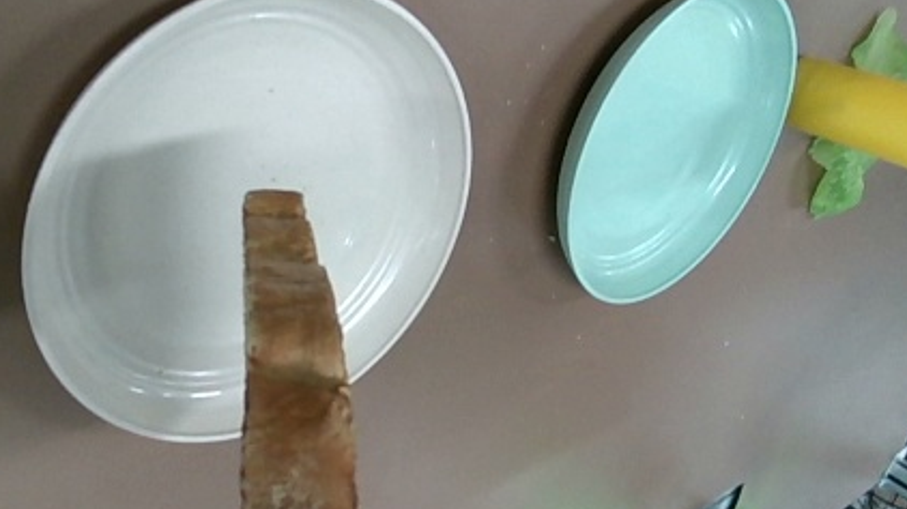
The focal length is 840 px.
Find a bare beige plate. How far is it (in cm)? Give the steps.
Pixel: (205, 179)
Edges: (27, 308), (466, 100)
Span in pixels = sqrt((466 - 27)**2 + (308 - 100)**2) = 486 px
True span ~ 19.7 cm
Depth = focal length * true span / span in pixels = 840 * 19.7 / 486 = 34.0 cm
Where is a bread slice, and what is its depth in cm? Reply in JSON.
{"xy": [299, 396], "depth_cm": 14.0}
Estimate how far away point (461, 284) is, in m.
0.461
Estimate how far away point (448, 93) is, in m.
0.358
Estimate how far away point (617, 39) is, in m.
0.445
